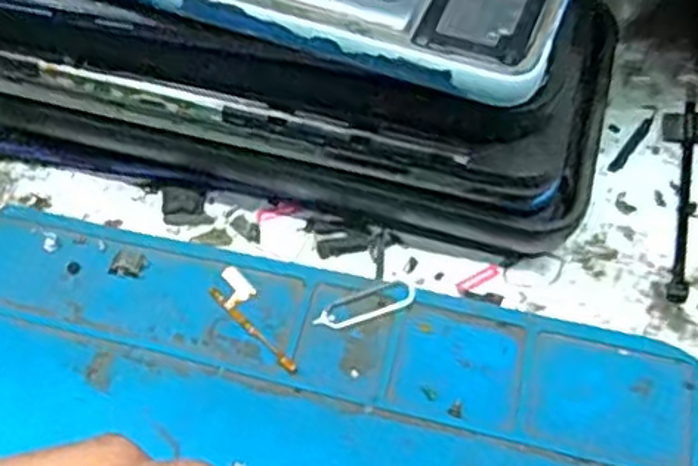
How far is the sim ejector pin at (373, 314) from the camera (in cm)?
21.3
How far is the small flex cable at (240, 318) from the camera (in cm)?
21.3
